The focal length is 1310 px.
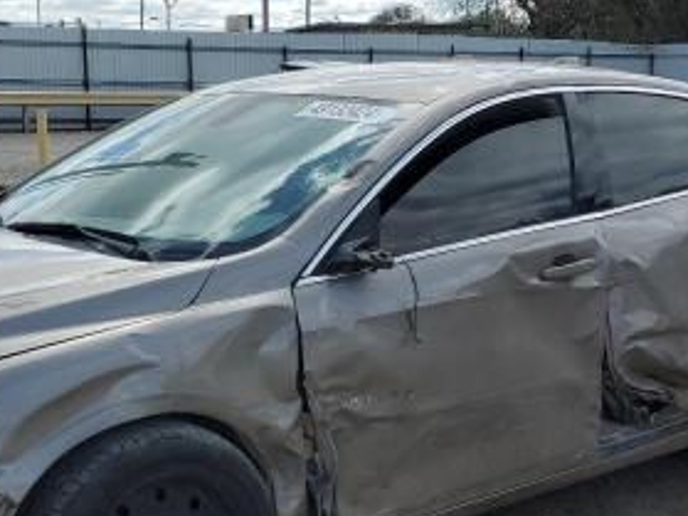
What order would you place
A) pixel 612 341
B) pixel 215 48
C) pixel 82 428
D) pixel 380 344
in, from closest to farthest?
pixel 82 428, pixel 380 344, pixel 612 341, pixel 215 48

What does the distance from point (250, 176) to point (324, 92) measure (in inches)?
23.0

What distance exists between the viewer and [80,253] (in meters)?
3.71

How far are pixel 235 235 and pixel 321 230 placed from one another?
24 centimetres

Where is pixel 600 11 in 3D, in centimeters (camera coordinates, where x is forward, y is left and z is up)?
(5260, -980, 941)

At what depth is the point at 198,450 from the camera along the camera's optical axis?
10.8 ft

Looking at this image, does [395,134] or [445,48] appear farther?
[445,48]

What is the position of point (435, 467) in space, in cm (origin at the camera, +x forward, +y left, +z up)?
(389, -27, -62)

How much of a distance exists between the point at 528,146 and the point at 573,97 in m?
0.33

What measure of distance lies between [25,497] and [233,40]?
34.0m

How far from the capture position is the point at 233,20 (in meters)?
46.2

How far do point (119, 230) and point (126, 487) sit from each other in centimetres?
100

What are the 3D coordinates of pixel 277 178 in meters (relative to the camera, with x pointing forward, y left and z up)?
(3.95, 0.20, 0.23)

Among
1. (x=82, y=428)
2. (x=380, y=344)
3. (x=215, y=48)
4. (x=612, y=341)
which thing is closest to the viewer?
(x=82, y=428)

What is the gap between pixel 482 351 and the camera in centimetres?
397

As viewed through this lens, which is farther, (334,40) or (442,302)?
(334,40)

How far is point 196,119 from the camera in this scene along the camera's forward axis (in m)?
4.59

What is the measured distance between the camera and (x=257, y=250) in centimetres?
361

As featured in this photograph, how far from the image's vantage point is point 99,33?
34.2 meters

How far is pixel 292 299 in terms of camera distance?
3.57 meters

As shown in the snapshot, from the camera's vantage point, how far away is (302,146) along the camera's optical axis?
409cm

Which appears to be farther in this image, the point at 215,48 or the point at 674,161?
the point at 215,48

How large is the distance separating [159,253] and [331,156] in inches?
25.5
